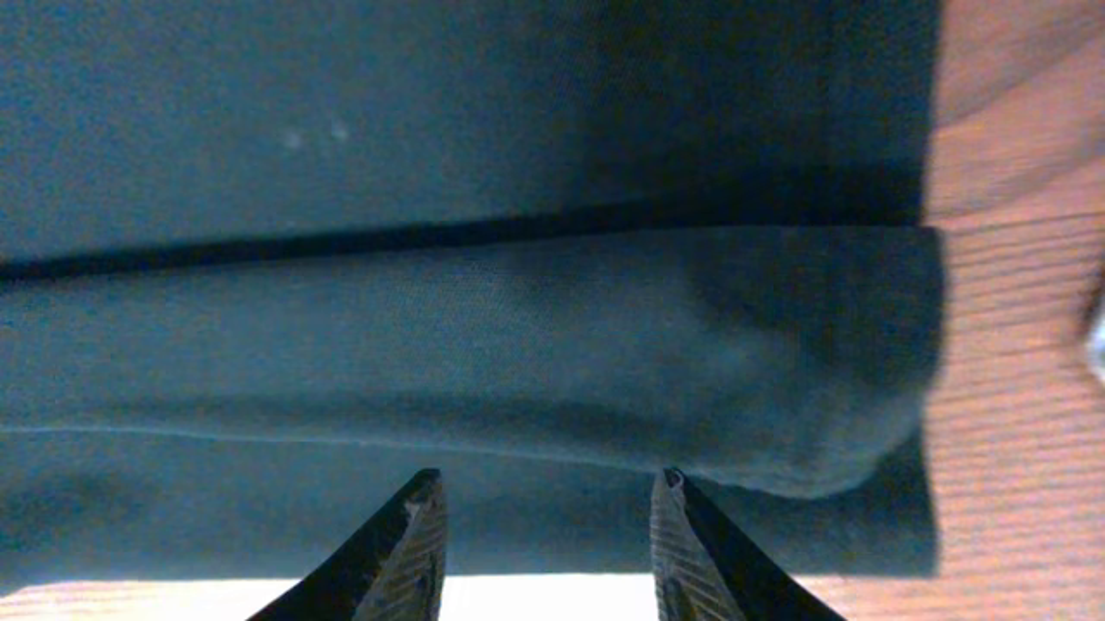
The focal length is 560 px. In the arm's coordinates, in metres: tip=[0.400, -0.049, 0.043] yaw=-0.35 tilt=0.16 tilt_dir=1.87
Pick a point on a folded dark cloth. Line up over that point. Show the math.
Folded dark cloth: pixel (486, 347)
Where the gripper would land: (566, 390)
Offset right in the image ≈ -0.020 m
Offset up in the image ≈ 0.011 m
Image right, in the arm's axes = (cos(yaw), sin(yaw)) = (cos(-0.35), sin(-0.35)) = (0.939, -0.343)
Image up, in the arm's axes = (-sin(yaw), cos(yaw)) = (0.343, 0.939)
Move = offset right × image right + offset up × image up = -0.020 × (0.939, -0.343) + 0.011 × (0.343, 0.939) = (-0.015, 0.017) m
Target = tip + move = (0.400, -0.049) + (-0.015, 0.017) = (0.385, -0.032) m
Distance to move = √((-0.015)² + 0.017²) = 0.023 m
Lined up before the move (within 0.02 m)? 0.023 ≥ 0.02, so no
